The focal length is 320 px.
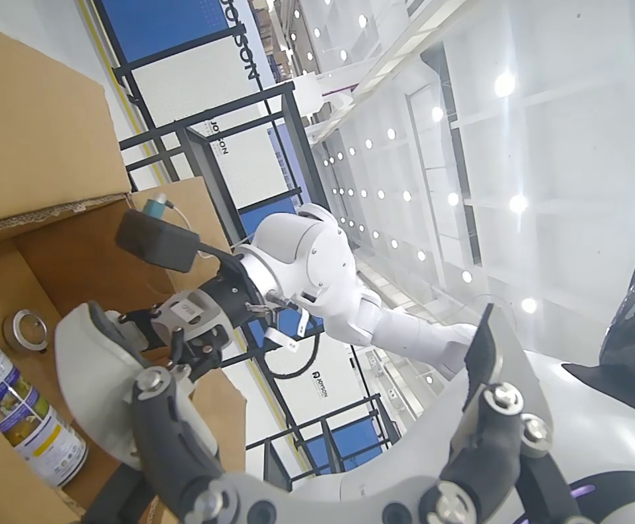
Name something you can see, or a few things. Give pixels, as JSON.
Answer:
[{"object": "can", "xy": [10, 394]}]

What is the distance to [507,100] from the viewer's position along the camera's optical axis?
4.592 meters

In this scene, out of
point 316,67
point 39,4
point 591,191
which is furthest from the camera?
point 316,67

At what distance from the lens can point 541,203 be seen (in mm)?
4607

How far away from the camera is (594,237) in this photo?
159.24 inches

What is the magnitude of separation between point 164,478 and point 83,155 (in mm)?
323

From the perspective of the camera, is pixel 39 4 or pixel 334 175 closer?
pixel 39 4

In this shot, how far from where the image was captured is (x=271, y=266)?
33.4 centimetres

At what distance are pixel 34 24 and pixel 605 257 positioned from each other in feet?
19.562

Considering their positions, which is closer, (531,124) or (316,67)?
(531,124)

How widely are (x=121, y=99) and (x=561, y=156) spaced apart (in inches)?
200.10

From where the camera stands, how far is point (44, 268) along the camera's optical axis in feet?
1.323

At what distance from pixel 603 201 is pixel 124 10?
5.451 meters

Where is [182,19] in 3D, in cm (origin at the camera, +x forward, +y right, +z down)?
(263.6, -106.9, -192.5)

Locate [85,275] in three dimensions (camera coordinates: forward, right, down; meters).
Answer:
(0.415, -0.301, 0.017)

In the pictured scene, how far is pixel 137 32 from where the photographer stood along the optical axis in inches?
102.90

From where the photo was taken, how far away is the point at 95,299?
423 millimetres

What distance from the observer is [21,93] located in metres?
0.222
